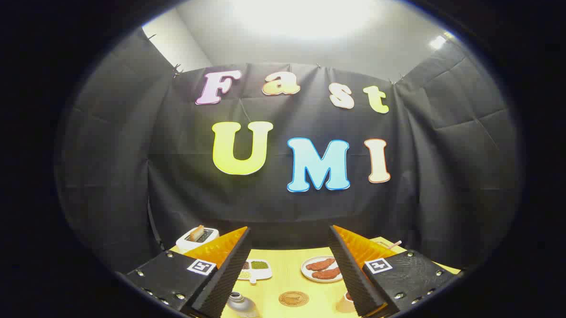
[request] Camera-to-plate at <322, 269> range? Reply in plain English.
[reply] The camera is 425 millimetres from the plate at <322, 269>.
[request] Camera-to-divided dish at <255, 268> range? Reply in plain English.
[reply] The camera is 458 millimetres from the divided dish at <255, 268>.
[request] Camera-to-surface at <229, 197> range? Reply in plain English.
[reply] The camera is 715 millimetres from the surface at <229, 197>.
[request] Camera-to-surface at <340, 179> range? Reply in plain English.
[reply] The camera is 756 millimetres from the surface at <340, 179>.
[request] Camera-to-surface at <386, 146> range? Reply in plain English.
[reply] The camera is 802 millimetres from the surface at <386, 146>.
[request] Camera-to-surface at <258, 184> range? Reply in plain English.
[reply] The camera is 733 millimetres from the surface at <258, 184>.
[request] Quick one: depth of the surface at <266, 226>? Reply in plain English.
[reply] About 705 millimetres from the camera.
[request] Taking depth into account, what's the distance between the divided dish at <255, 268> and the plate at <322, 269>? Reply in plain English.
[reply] It's about 259 millimetres.
